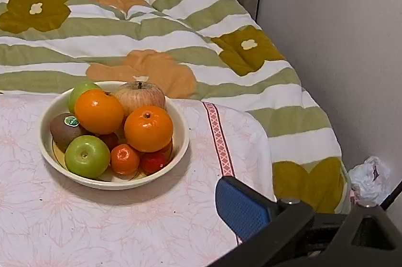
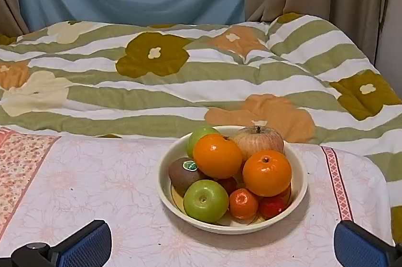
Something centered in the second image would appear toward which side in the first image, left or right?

left

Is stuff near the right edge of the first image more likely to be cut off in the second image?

yes

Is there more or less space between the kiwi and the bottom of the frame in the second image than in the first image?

less

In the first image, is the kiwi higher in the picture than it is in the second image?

yes

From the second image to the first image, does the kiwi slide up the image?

yes

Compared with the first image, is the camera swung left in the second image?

yes

